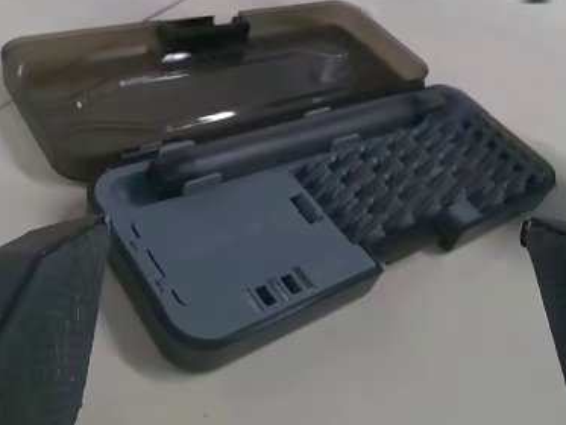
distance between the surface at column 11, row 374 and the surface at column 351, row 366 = 145 mm.
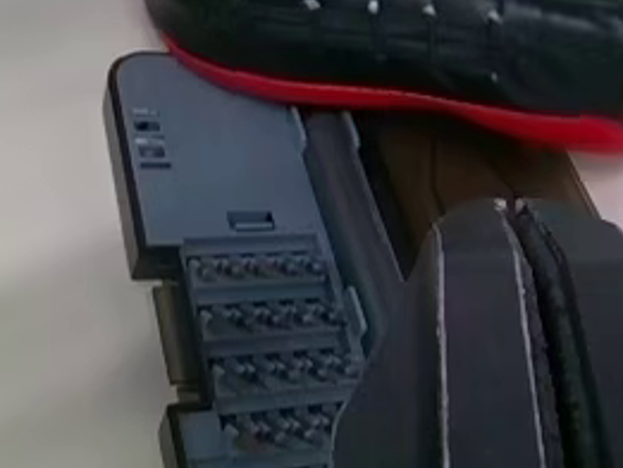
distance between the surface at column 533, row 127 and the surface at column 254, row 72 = 96 mm.
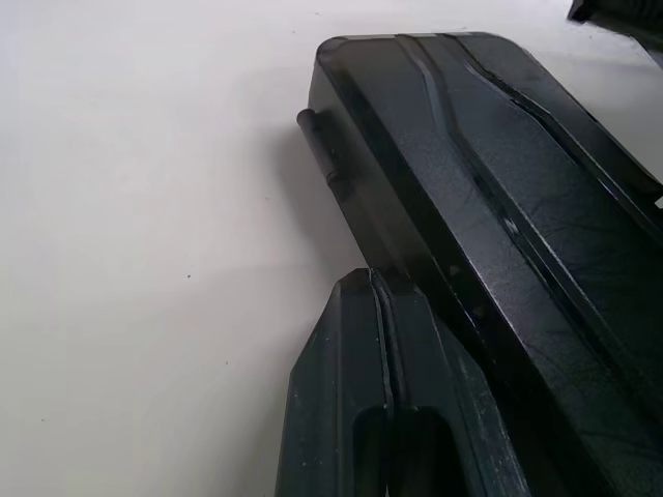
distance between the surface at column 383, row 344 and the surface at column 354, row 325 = 6 mm.
